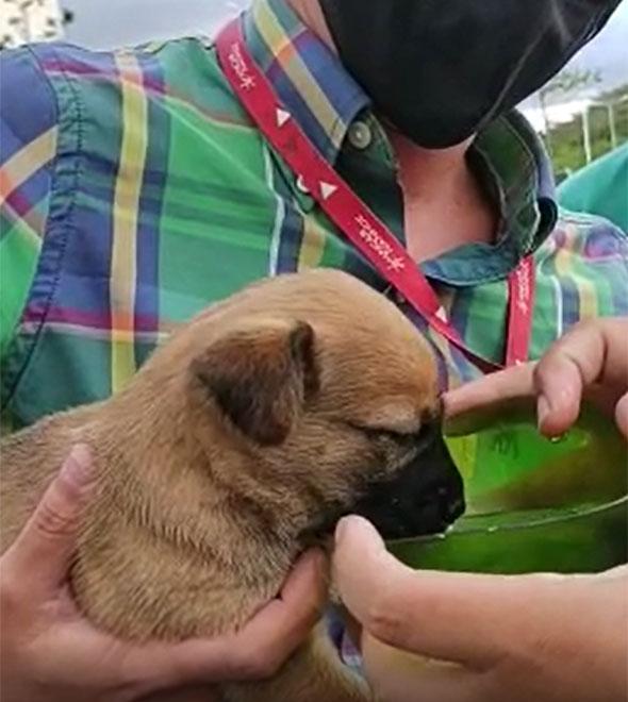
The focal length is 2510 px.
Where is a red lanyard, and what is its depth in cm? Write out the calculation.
Location: (360, 211)
Opposite edges: (216, 45), (523, 361)
Apparent size = sqrt((523 - 216)**2 + (361 - 45)**2) = 441 px
Real size ~ 24.0 cm
Distance from the camera = focal length * real size / apparent size = 2510 * 24.0 / 441 = 136.6 cm
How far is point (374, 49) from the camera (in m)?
1.385
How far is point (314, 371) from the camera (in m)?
1.205
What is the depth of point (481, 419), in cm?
124.7
